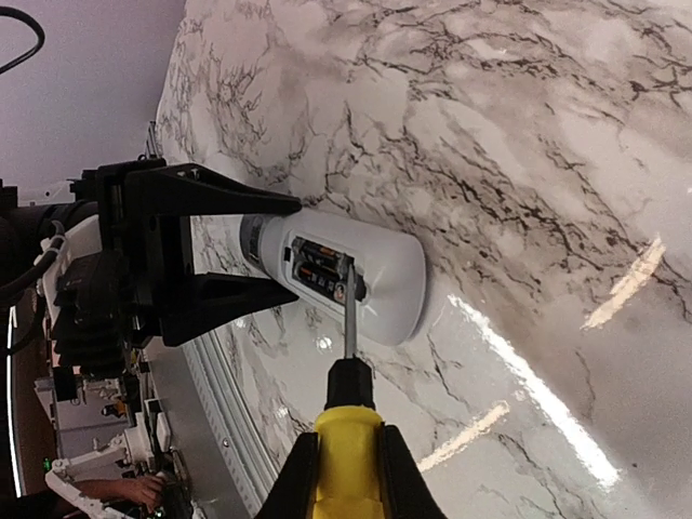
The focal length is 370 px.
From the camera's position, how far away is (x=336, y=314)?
171mm

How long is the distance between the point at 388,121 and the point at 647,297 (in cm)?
12.0

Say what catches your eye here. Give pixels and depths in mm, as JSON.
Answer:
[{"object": "screwdriver", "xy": [346, 438], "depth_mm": 84}]

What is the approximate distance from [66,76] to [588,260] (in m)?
0.757

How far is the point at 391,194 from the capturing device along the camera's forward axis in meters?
0.155

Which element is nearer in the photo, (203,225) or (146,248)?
(146,248)

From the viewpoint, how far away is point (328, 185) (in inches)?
7.47

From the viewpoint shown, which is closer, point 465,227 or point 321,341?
point 465,227

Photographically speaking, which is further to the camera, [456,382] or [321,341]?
[321,341]

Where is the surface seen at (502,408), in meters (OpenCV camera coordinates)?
(0.058, 0.053, 0.115)

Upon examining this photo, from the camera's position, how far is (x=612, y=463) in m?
0.081

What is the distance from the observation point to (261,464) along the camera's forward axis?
0.290 meters

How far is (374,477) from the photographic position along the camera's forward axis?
0.251 ft

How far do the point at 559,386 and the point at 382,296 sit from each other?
7.2 cm

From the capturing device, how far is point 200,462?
0.477m

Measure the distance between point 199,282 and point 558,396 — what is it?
7.79 inches

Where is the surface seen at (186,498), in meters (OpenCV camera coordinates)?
(-0.316, 0.506, 0.623)

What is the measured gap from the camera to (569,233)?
3.79 inches
